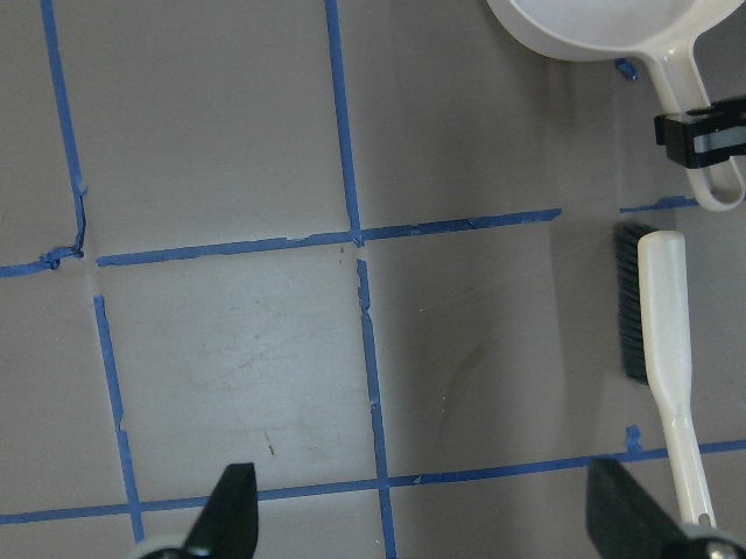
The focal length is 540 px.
Question: How far must the end effector travel sideways and vertically to aim directly at the white dustpan in inches? Answer in JSON. Count right and down as positive.
Answer: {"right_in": 8.6, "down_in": -9.1}

Question: How far is the white dustpan beyond where the jaws currently end, along the gripper axis in inches? Answer in JSON.
Answer: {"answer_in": 12.5}

